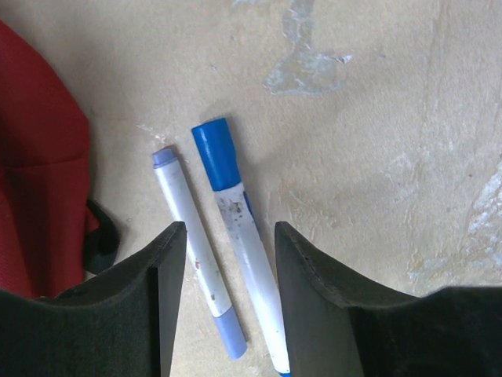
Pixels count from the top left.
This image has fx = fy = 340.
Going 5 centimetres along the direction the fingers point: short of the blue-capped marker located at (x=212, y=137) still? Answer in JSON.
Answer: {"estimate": false}
